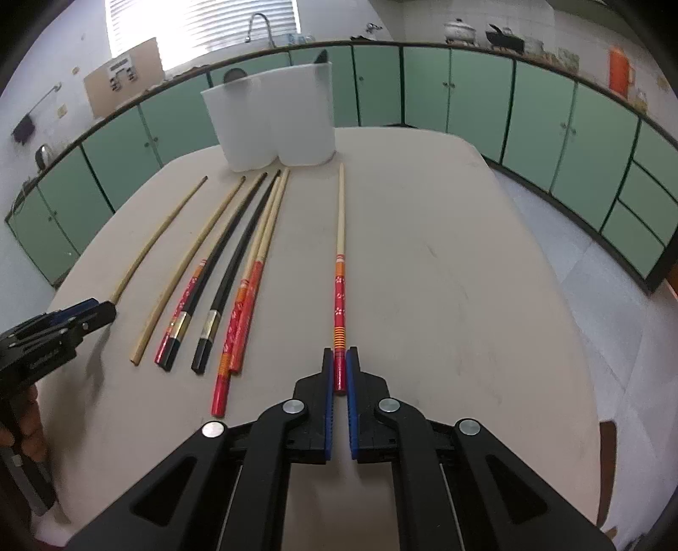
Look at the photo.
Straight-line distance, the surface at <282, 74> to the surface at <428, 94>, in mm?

1819 millimetres

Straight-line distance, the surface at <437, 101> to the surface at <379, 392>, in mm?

1975 millimetres

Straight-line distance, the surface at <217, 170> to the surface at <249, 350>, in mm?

305 millimetres

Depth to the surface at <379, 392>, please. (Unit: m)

0.089 metres

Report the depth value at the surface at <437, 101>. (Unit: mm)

1374 millimetres

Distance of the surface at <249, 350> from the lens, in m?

0.136 metres

